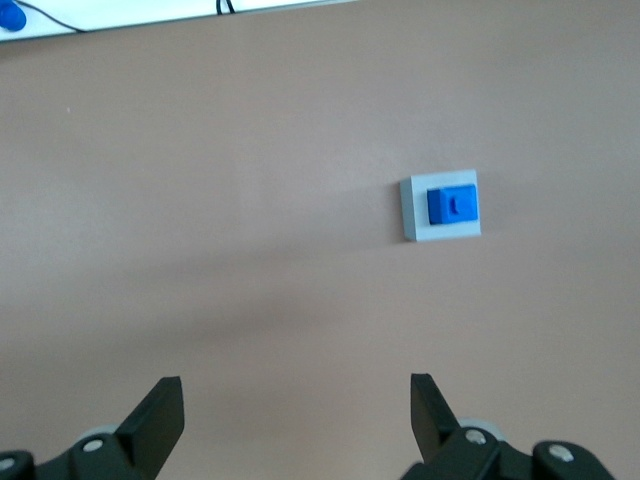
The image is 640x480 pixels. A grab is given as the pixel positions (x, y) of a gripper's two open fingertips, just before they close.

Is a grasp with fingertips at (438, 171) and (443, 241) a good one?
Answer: Yes

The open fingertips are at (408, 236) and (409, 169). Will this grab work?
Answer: No

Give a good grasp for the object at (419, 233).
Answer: [[452, 170], [469, 237]]

